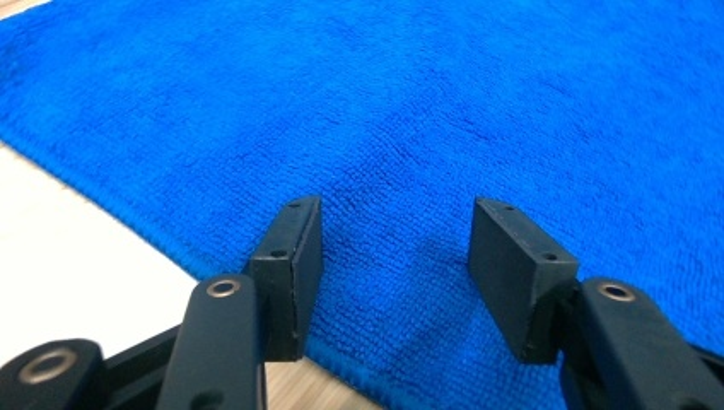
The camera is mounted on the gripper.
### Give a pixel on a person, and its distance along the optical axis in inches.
No person in view, so I can't say.

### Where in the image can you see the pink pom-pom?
I can't find the pink pom-pom in this picture.

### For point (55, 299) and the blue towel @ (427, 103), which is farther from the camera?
The blue towel @ (427, 103)

